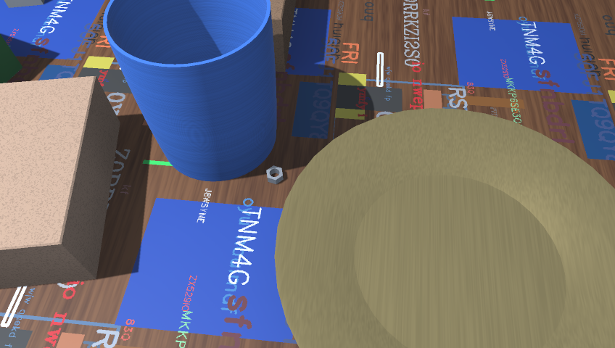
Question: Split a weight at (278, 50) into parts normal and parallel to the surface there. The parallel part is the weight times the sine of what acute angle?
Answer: 90°

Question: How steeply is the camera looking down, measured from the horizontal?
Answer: 56°

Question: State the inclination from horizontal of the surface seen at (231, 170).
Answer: 86°

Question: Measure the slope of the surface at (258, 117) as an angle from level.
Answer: 88°

